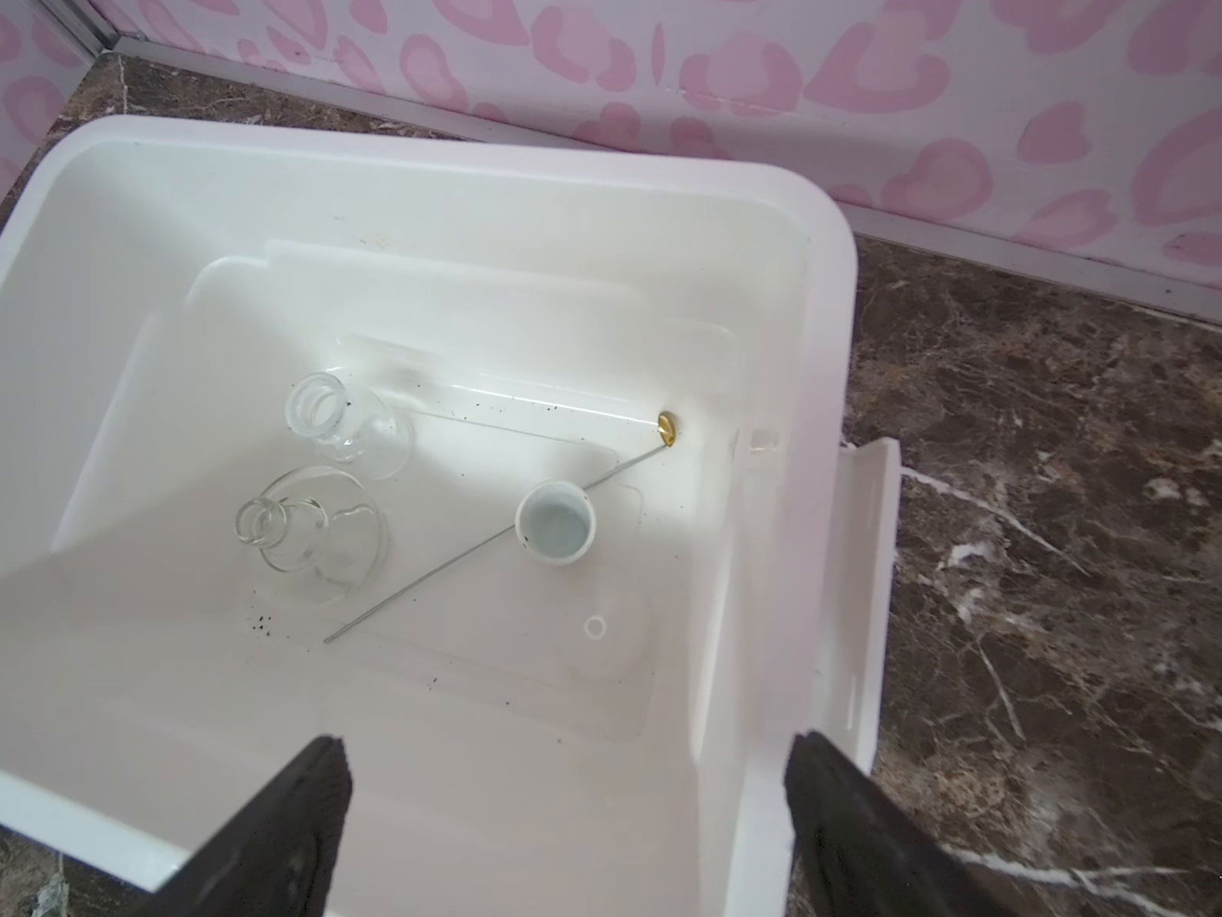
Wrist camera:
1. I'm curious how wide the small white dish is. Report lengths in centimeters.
about 4.4 cm
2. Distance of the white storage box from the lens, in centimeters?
about 22.1 cm
